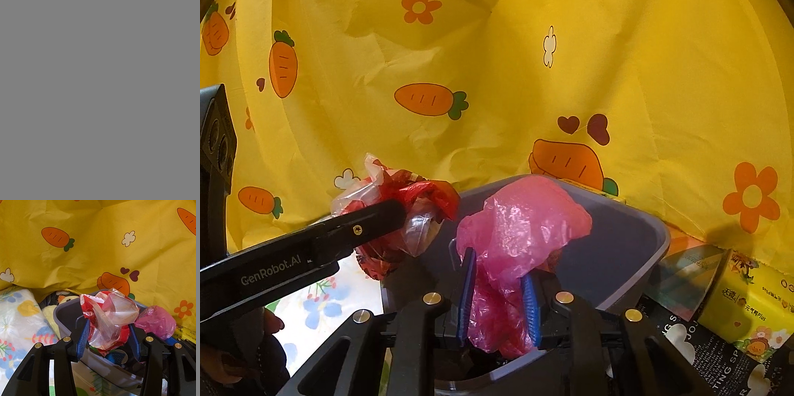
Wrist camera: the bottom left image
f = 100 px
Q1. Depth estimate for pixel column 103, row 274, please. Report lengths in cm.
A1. Pixel column 103, row 274 sits about 42.1 cm away.

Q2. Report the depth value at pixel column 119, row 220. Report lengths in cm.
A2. 31.4 cm.

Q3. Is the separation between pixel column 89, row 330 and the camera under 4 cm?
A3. No.

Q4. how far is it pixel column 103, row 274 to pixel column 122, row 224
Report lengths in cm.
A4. Around 22.9 cm.

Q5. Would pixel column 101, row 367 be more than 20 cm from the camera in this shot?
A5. No.

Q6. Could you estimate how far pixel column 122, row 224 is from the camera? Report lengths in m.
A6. Looks like 0.315 m.

